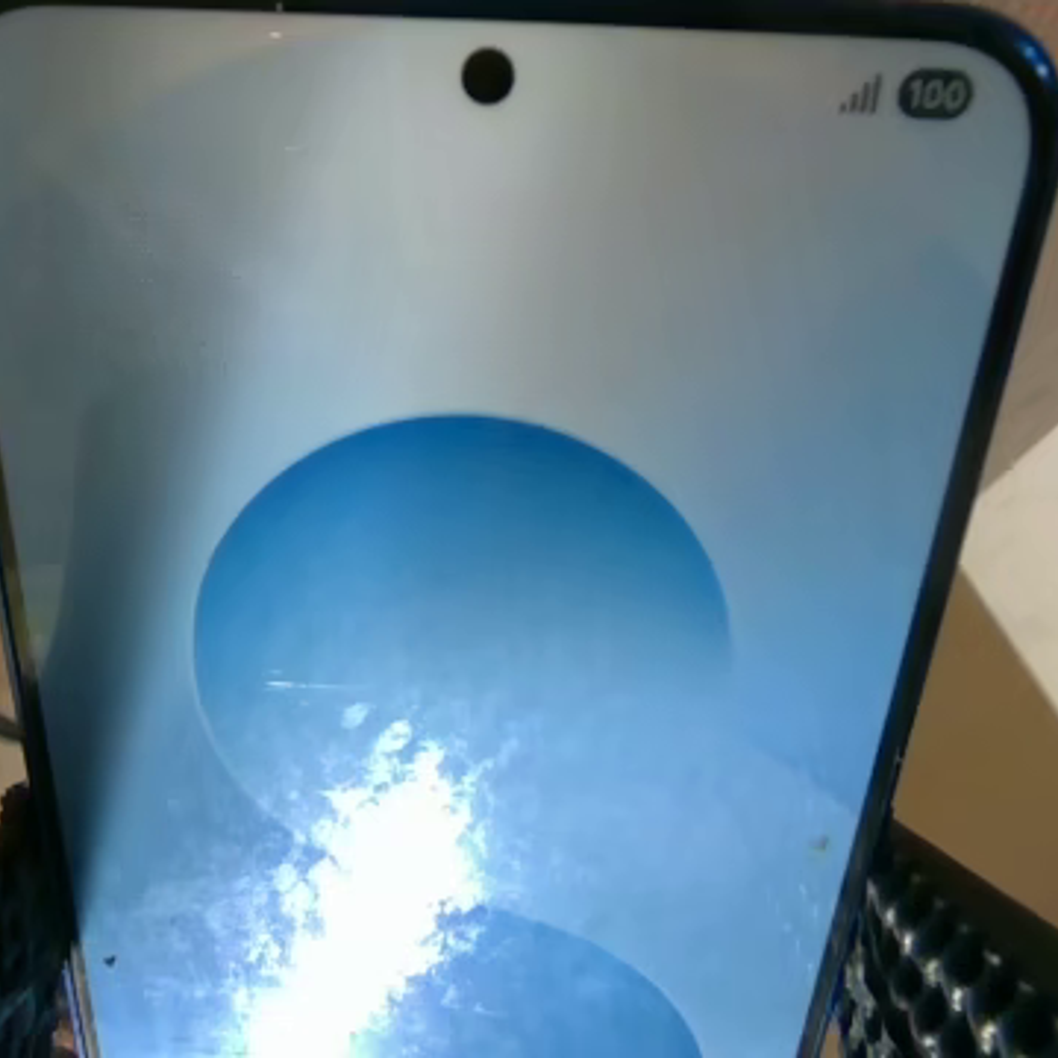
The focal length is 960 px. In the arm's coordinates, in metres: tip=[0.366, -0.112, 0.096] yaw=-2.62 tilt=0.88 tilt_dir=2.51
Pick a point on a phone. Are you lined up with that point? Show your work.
Phone: pixel (486, 307)
Going straight down, the gripper lands at: (447, 868)
Gap right in the picture: about 0.019 m
Gap up in the picture: about 0.042 m
Picture right, in the arm's axes = (cos(yaw), sin(yaw)) = (cos(-2.62), sin(-2.62)) = (-0.867, -0.498)
Picture up, in the arm's axes = (-sin(yaw), cos(yaw)) = (0.498, -0.867)
Move = gap right * picture right + gap up * picture up = 0.019 * (-0.867, -0.498) + 0.042 * (0.498, -0.867) = (0.004, -0.046) m
Goal = tip + move = (0.366, -0.112) + (0.004, -0.046) = (0.370, -0.158) m
Length of the move = sqrt(0.004^2 + (-0.046)^2) = 0.046 m
Lined up (within 0.02 m)? 0.046 >= 0.02, so no
